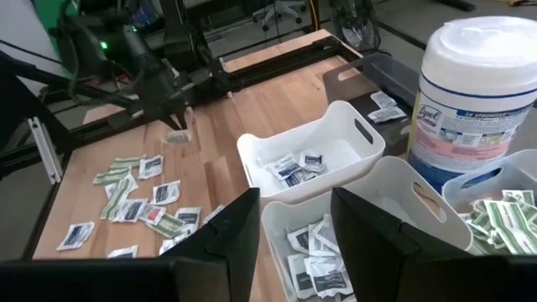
Is there more horizontal room between the green-and-white strip packet at column 509, row 223 and the right edge of the photo than between it and the left edge?
1: yes
2: no
Answer: 2
Starting from the centre of the picture, which direction leads toward the green-and-white strip packet at column 509, row 223, right or left?
1: left
2: right
Answer: 2
